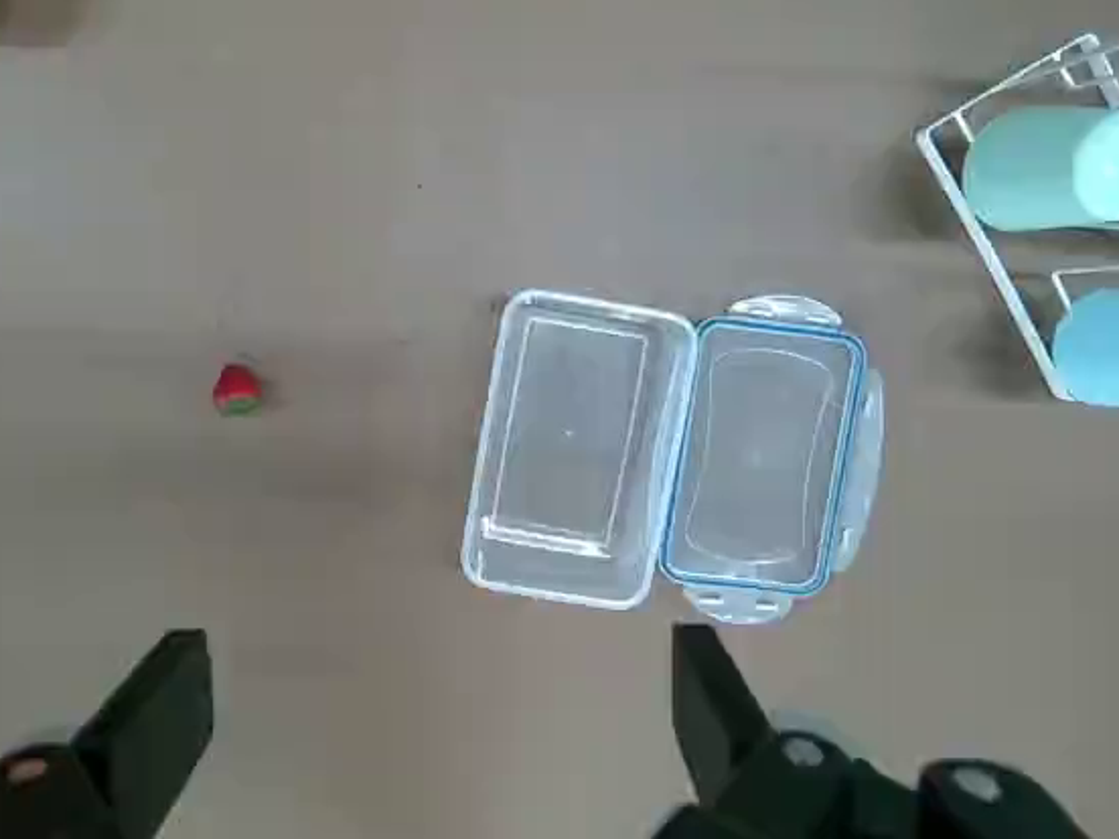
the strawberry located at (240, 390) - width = 1.4 in
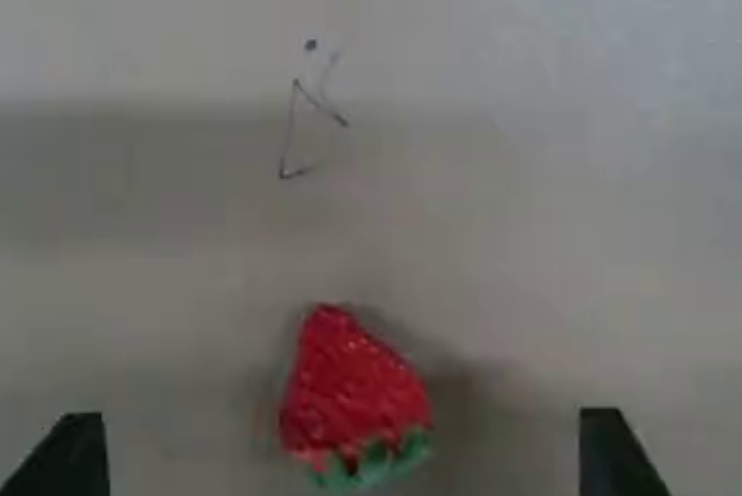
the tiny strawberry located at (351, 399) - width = 1.3 in
